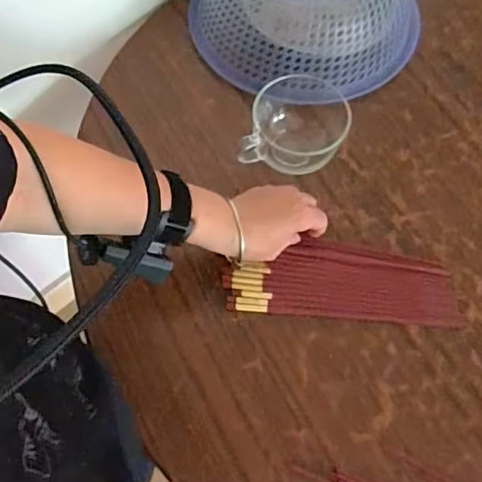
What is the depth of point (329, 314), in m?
0.532
